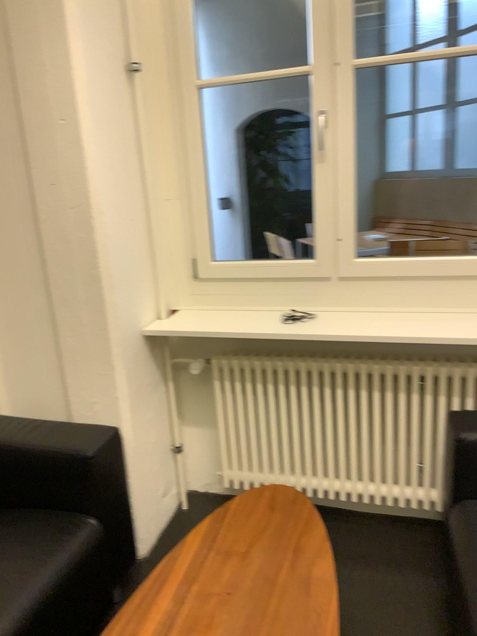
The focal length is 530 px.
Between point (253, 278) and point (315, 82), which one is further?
point (253, 278)

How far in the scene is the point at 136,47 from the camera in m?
1.93

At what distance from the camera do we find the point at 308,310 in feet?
7.11

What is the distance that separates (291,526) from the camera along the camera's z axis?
64.4 inches

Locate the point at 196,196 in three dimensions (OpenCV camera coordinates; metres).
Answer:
(-0.18, -0.49, 2.28)

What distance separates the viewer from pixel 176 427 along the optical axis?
236 cm

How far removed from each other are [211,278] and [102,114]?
0.84 m

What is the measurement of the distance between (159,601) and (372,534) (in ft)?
3.63

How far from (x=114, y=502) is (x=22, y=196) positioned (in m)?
1.12

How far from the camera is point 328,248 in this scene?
84.3 inches

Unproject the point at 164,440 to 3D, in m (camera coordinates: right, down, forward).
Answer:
(-0.31, 0.54, 2.22)

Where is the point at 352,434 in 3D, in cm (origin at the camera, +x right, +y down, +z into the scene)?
(45, 49, 208)

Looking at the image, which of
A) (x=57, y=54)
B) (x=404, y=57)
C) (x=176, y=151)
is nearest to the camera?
(x=57, y=54)

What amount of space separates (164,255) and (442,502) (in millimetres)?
1533

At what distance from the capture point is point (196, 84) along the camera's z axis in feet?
7.19

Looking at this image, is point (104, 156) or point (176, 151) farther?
point (176, 151)

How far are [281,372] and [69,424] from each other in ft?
2.71

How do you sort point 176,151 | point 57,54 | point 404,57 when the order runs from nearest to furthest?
point 57,54 → point 404,57 → point 176,151

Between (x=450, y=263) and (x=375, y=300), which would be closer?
(x=450, y=263)

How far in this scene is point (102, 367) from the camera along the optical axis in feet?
6.45

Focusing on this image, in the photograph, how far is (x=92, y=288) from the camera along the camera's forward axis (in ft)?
6.19

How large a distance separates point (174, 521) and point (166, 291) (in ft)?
3.27

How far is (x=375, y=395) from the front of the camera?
202cm
